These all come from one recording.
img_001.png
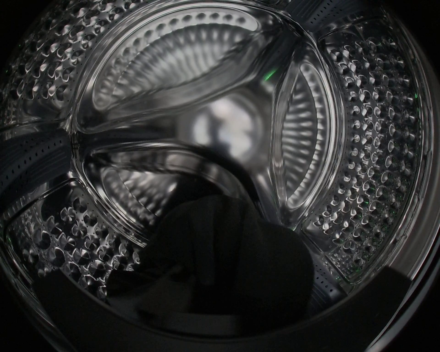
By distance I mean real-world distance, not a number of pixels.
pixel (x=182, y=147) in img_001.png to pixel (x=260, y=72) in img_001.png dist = 13.6 centimeters
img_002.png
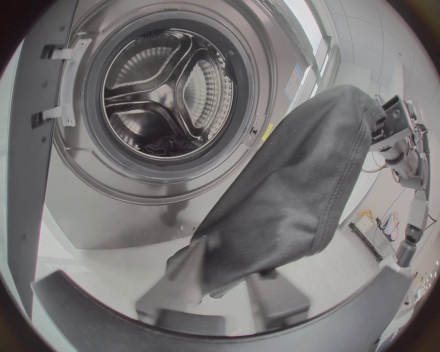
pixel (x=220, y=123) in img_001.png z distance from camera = 13.7 centimeters
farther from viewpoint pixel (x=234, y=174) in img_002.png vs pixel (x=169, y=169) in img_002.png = pixel (x=234, y=174) in img_002.png
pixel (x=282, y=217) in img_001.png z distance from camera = 21.9 centimeters
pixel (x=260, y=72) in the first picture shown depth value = 11.4 centimeters
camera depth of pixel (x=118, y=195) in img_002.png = 20.0 centimeters
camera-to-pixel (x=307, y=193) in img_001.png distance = 22.4 centimeters
